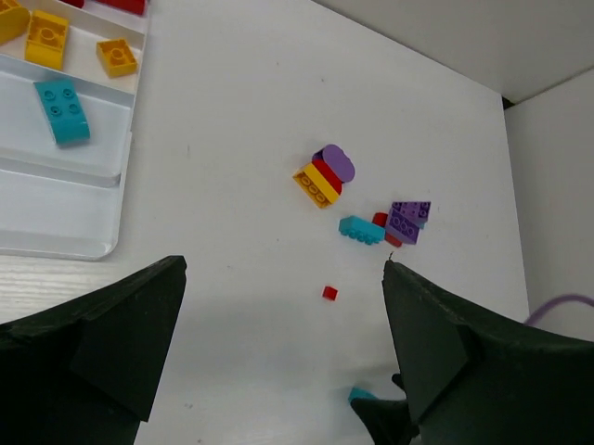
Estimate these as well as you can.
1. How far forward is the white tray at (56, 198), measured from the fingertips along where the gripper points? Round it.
17 cm
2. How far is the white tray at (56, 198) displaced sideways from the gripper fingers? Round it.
24 cm to the left
